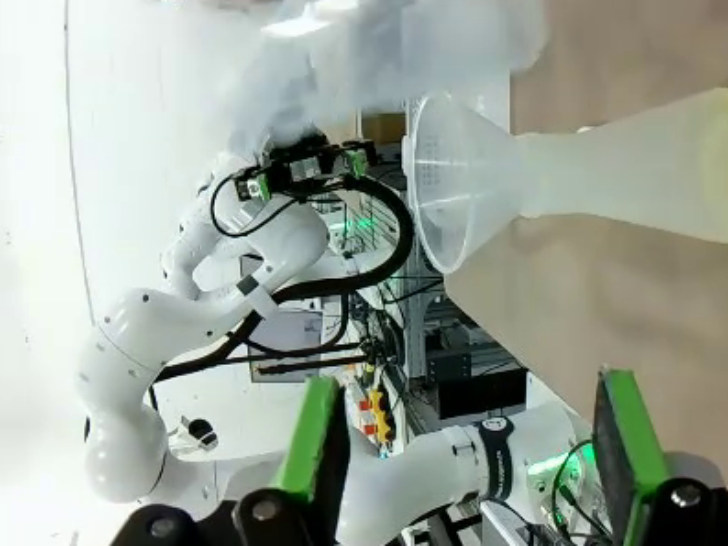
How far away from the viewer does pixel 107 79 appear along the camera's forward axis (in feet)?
14.975

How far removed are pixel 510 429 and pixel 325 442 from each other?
0.876m

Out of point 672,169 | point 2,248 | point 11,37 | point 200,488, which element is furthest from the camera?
point 2,248

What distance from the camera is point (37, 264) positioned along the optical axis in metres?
4.831

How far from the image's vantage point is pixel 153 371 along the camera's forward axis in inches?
32.94

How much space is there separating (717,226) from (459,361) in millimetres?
1809

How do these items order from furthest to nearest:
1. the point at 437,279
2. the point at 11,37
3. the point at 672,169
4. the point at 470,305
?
1. the point at 11,37
2. the point at 437,279
3. the point at 470,305
4. the point at 672,169

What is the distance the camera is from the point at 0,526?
150.47 inches

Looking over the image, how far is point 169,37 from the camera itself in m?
4.569

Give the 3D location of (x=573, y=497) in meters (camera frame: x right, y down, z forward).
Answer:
(0.302, 0.337, 0.910)

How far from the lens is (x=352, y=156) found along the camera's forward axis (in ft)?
2.379

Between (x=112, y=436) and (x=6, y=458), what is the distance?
4828 millimetres

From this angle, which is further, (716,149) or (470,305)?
(470,305)

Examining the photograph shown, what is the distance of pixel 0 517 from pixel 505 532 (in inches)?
162.80

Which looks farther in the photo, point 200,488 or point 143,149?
point 143,149

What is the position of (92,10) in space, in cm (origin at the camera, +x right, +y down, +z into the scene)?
(-207.0, -191.0, 439.7)

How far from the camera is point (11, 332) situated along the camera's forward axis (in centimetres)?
492.3

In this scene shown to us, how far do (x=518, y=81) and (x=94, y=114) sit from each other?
4579 millimetres

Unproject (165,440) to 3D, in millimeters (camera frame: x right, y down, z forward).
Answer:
(-277, 232, 872)

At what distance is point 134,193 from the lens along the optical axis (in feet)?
15.875

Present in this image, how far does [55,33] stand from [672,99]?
16.331 feet

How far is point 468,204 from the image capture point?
35.4 centimetres
